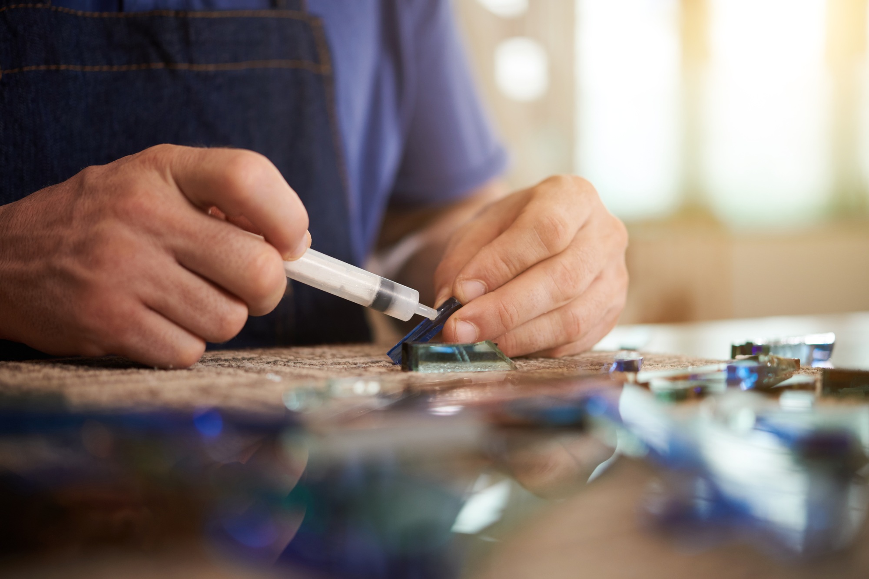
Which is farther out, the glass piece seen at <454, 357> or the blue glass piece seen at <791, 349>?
the blue glass piece
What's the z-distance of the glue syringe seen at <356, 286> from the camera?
about 325 mm
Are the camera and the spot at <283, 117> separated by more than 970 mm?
no
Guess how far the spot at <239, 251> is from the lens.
about 272 mm
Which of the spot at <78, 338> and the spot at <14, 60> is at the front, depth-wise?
the spot at <78, 338>
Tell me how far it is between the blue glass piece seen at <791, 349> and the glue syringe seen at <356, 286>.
about 184 mm
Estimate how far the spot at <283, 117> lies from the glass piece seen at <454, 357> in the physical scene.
about 244 mm
